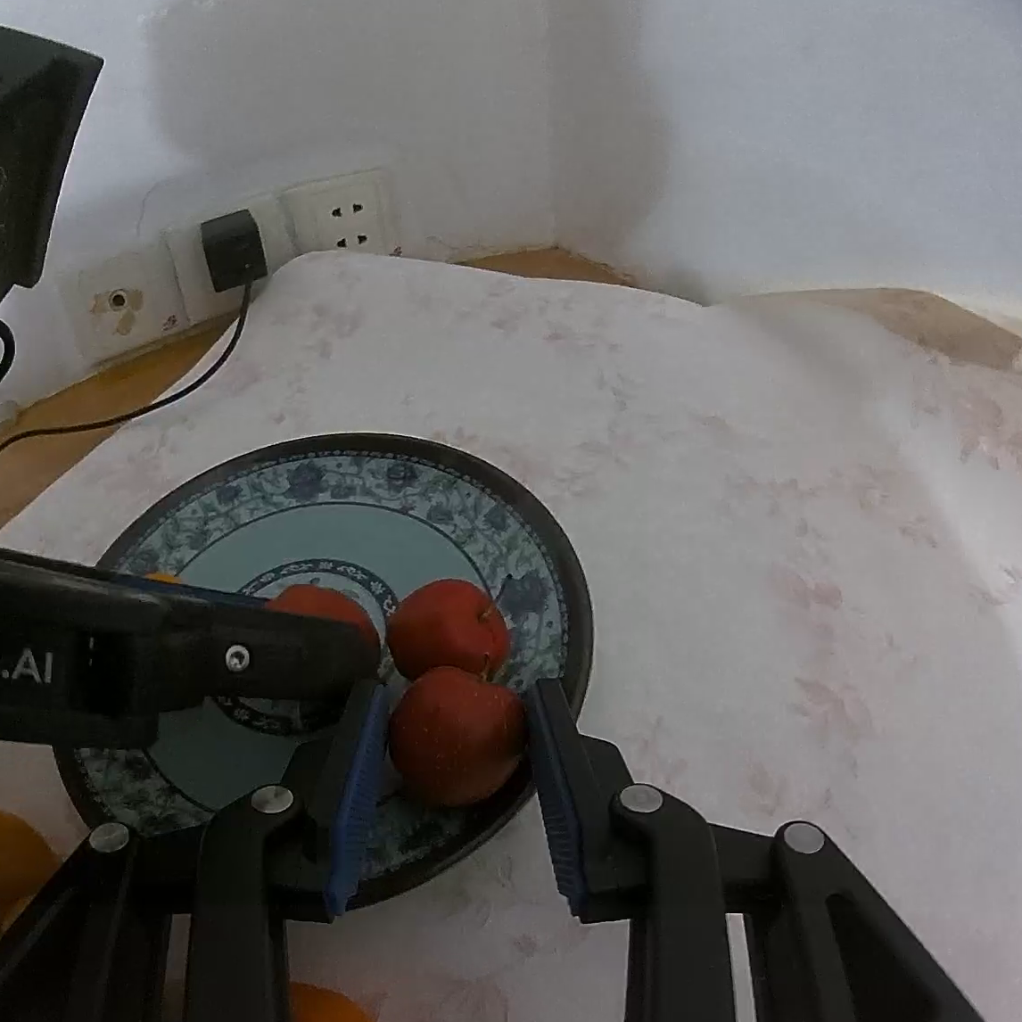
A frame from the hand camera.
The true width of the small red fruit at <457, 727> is 1.2 inches.
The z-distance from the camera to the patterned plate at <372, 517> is 8.0 inches.
